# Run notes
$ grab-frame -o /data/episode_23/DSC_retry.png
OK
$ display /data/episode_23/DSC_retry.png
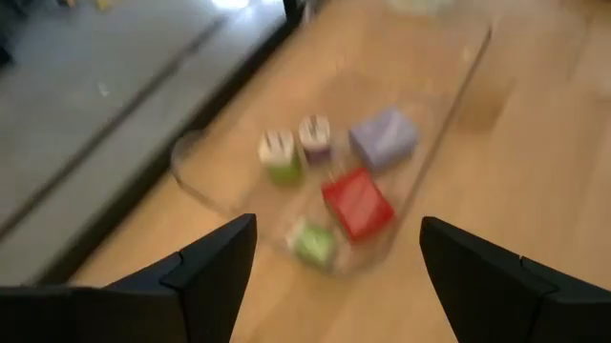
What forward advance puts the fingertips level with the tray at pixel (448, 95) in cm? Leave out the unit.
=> 27
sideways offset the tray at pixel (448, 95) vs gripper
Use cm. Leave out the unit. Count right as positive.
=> 15
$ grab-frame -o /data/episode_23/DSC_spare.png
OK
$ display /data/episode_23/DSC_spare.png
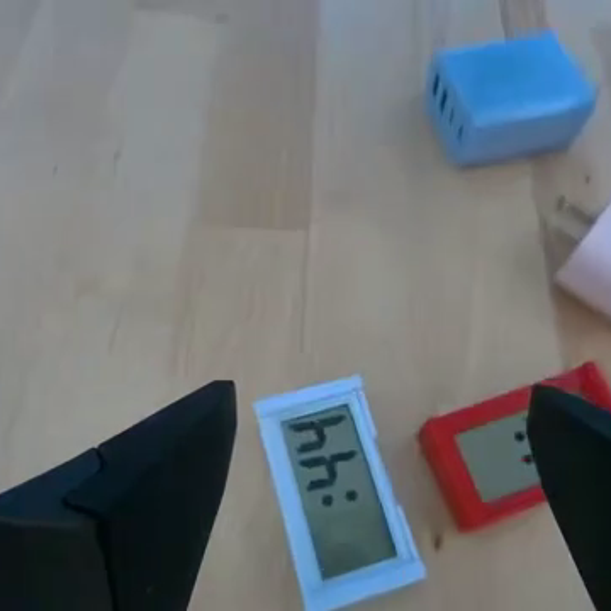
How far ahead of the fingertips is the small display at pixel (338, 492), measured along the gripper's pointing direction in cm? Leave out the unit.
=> 5
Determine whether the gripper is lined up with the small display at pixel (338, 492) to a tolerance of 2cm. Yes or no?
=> no
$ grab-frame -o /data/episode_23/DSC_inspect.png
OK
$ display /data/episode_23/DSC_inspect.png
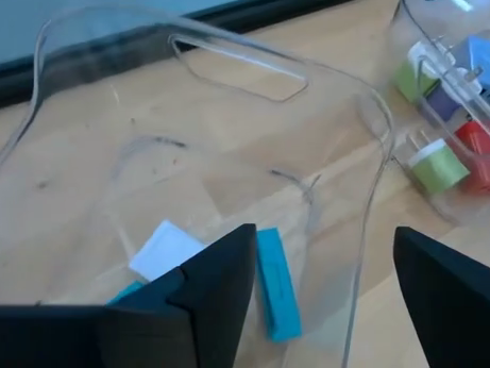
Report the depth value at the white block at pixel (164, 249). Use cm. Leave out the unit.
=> 23
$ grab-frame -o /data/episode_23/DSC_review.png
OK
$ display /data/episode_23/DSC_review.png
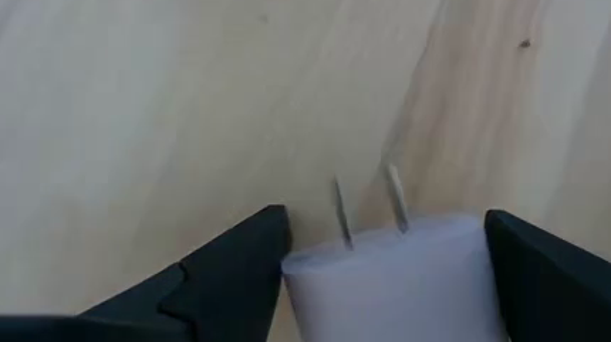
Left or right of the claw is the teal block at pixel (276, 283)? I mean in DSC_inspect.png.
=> left
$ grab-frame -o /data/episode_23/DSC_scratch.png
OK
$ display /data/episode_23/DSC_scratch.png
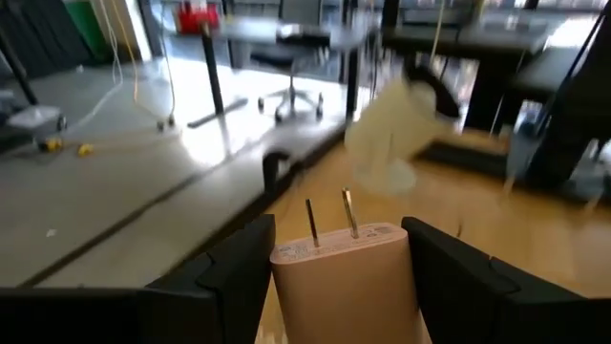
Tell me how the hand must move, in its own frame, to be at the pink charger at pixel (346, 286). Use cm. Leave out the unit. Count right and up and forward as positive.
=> (0, 0, -3)
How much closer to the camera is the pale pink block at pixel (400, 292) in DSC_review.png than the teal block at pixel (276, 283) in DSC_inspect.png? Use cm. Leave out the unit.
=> 12
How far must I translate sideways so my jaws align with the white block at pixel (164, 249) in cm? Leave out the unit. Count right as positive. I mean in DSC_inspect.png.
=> -9
